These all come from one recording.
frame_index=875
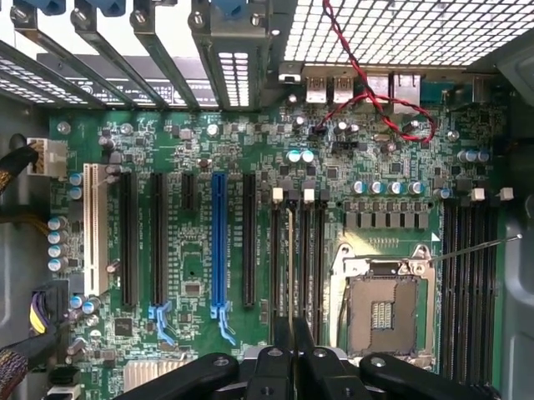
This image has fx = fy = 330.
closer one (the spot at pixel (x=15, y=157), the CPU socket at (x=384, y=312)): the spot at pixel (x=15, y=157)
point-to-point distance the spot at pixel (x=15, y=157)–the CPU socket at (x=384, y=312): 0.248 m
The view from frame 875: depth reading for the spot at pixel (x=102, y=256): 0.218 m
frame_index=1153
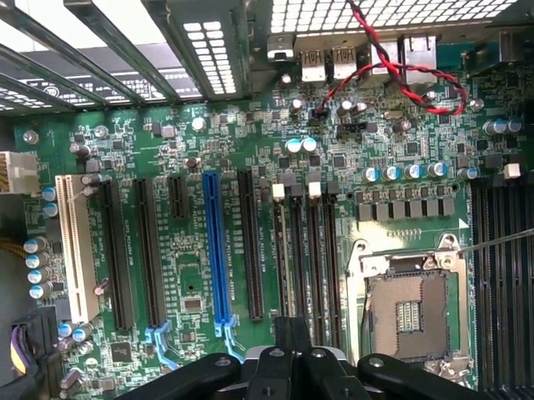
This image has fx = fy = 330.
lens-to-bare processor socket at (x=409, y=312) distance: 0.207 m
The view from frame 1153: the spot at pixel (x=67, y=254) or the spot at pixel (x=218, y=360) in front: the spot at pixel (x=218, y=360)
